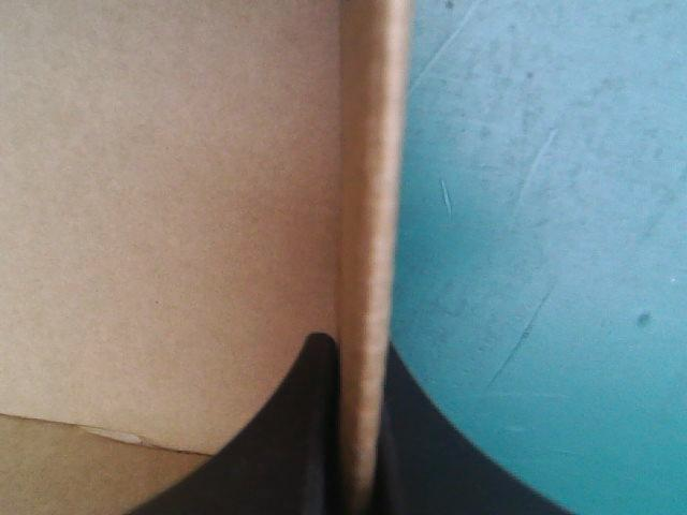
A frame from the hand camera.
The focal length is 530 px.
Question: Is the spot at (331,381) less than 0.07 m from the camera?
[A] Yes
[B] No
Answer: [B] No

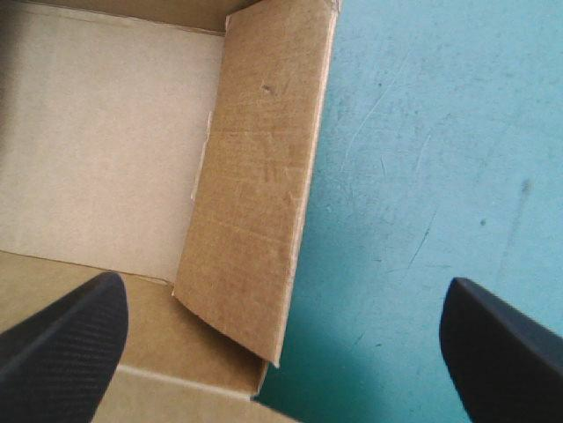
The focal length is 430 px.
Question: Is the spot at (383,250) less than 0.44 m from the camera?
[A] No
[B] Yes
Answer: [B] Yes

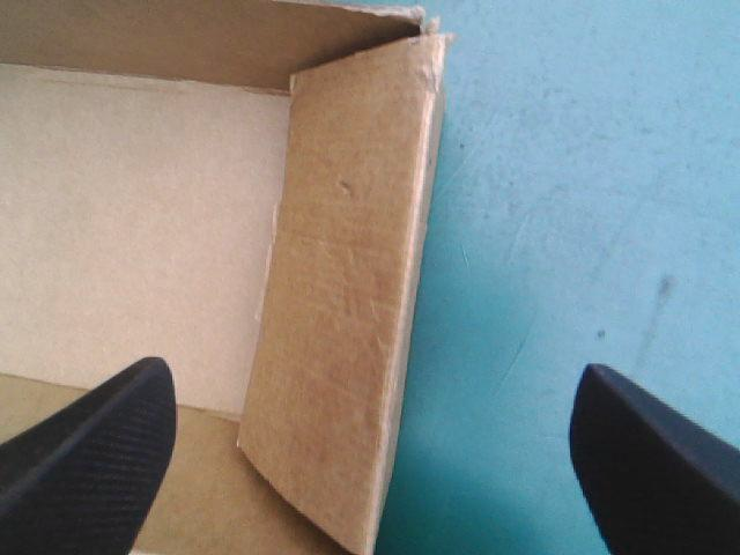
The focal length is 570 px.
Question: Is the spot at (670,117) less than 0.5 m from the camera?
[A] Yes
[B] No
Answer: [A] Yes

